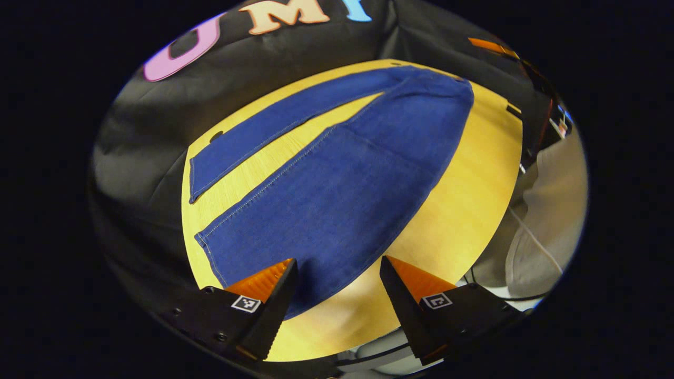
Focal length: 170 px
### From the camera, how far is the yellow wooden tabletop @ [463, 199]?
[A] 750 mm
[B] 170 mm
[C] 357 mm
[B]

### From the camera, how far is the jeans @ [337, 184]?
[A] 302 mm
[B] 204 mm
[B]

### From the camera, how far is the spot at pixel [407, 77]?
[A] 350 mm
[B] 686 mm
[A]

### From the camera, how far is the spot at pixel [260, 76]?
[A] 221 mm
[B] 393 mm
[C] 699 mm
[B]

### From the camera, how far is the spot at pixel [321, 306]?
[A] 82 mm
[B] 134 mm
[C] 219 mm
[B]

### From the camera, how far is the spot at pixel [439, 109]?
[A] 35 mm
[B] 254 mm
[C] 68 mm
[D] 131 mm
[B]

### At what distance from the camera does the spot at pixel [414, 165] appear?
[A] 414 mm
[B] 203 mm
[B]

